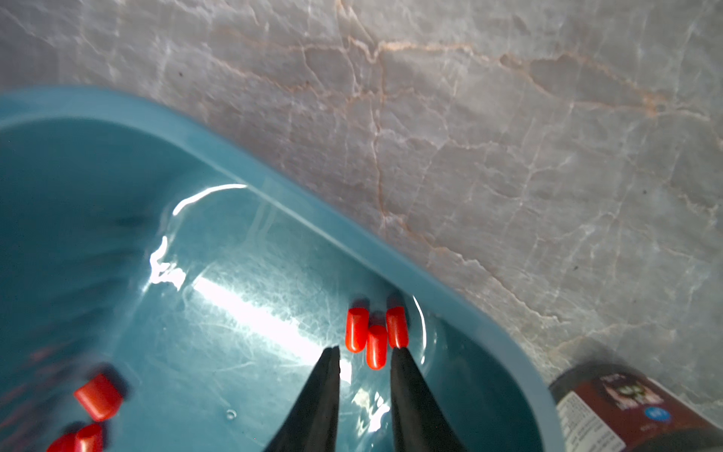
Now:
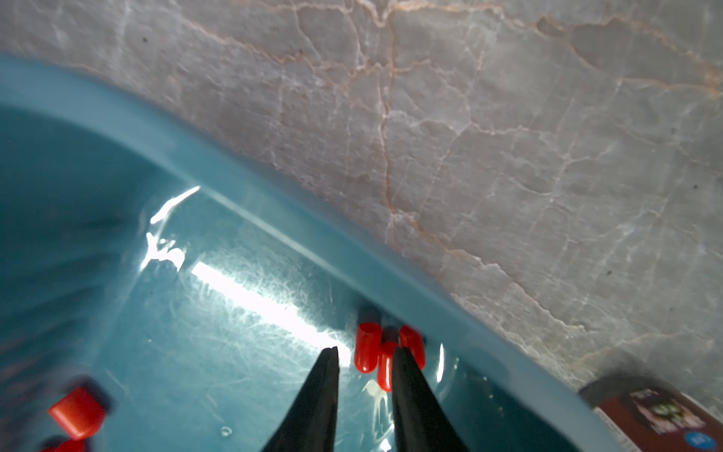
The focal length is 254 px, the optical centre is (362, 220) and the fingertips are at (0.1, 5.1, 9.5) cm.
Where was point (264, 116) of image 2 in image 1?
[276, 134]
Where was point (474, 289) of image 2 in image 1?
[457, 283]
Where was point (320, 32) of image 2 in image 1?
[323, 67]
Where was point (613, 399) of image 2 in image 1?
[586, 384]
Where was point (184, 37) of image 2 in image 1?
[213, 72]
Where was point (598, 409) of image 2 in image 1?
[572, 393]
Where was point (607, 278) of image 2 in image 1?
[575, 273]
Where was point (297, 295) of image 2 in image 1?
[294, 284]
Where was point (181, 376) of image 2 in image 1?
[191, 361]
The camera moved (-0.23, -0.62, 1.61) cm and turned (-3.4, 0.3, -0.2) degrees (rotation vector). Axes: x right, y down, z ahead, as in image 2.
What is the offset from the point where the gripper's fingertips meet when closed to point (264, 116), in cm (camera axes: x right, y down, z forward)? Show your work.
In image 1: (276, 134)
Lens distortion: small
Corrected for the turn = (276, 134) rotated by (3.4, -0.3, 0.2) degrees = (273, 116)
Parallax in x = 273 − 264 = 9 px, too small to triangulate
Depth by eye ≈ 9.2 cm
Right of the camera ≈ -3.5 cm
Down from the camera ≈ -3.5 cm
Offset = (right, down, depth) − fingertips = (-3.5, -3.5, 9.2) − (0.1, 5.1, 9.5) = (-3.6, -8.6, -0.3) cm
Between the fingers? no
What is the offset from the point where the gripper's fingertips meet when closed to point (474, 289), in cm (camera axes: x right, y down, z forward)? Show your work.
In image 1: (457, 283)
Lens distortion: small
Corrected for the turn = (457, 283) rotated by (3.4, -0.3, 0.2) degrees = (454, 267)
Parallax in y = 267 − 289 = -22 px
Pixels from centre = 267 − 220 = 47 px
Depth = (focal length × move down − pixels from centre × move ahead) / parallax = (254 × (-0.62) − 47 × 1.61) / (-22) = (-157.48 − 75.67) / (-22) = -233.15 / (-22) = 10.6 cm
Right of the camera ≈ 4.7 cm
Down from the camera ≈ 2.7 cm
Offset = (right, down, depth) − fingertips = (4.7, 2.7, 10.6) − (0.1, 5.1, 9.5) = (4.6, -2.4, 1.1) cm
Between the fingers? no
